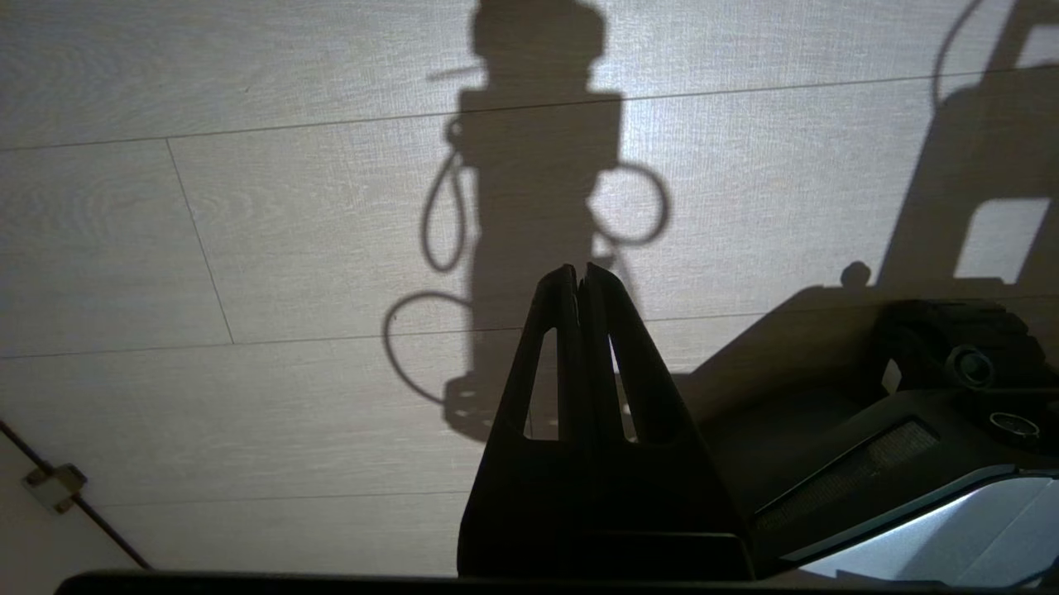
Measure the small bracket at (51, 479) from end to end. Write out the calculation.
Actual span ~ 5.6 cm
Endpoints: (38, 466), (76, 503)
Span in the image = sqrt((76 - 38)**2 + (503 - 466)**2) = 53 px
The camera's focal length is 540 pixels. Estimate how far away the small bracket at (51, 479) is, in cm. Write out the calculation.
Depth = focal length * actual span / span in the image = 540 * 5.6 / 53 = 57.1 cm
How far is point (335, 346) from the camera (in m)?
0.523
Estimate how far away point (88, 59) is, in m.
0.427
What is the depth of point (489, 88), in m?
0.425
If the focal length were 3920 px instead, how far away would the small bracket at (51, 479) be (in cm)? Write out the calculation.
Depth = focal length * actual span / span in the image = 3920 * 5.6 / 53 = 414.2 cm
